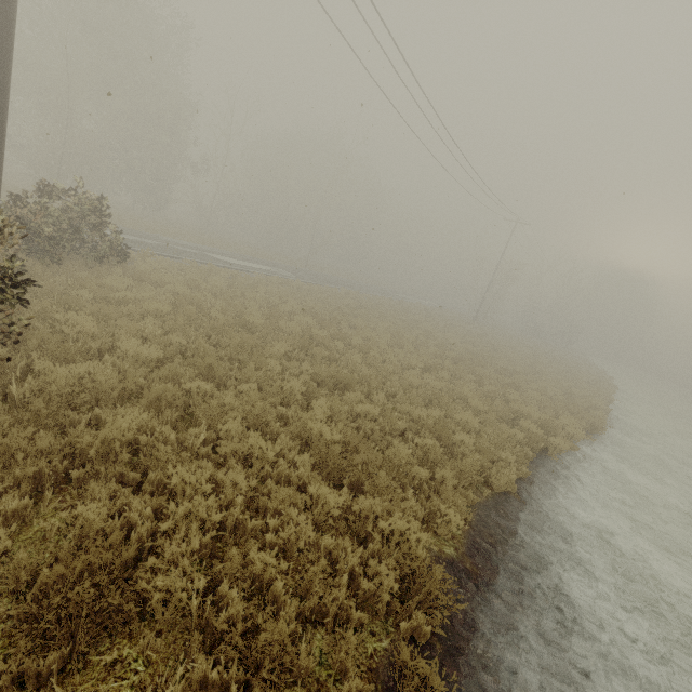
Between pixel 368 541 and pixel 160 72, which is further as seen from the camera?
pixel 160 72

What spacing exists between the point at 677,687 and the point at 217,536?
20.6 ft

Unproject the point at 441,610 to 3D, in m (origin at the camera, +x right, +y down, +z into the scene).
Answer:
(1.18, 3.27, 4.28)

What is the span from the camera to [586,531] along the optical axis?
23.7 ft

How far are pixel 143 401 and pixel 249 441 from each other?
5.74ft

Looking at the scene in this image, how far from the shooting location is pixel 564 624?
4785mm

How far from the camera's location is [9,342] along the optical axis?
19.8 feet

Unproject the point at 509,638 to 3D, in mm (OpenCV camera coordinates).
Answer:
(2025, 3616, 4277)

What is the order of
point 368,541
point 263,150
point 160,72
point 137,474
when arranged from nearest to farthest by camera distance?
point 137,474
point 368,541
point 160,72
point 263,150

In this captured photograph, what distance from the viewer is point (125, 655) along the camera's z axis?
2.90m

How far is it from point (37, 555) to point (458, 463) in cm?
620

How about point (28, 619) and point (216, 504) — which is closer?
point (28, 619)

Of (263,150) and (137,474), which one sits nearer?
(137,474)

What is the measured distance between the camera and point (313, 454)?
20.4ft

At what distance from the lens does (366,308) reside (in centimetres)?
2273

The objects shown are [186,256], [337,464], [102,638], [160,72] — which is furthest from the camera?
[160,72]

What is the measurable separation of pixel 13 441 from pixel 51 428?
3.27 feet

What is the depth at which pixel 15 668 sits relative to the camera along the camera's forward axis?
245cm

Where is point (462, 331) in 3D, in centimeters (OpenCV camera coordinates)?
(936, -118, 2788)

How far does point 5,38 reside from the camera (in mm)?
7113

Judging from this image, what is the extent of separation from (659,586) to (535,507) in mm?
2278
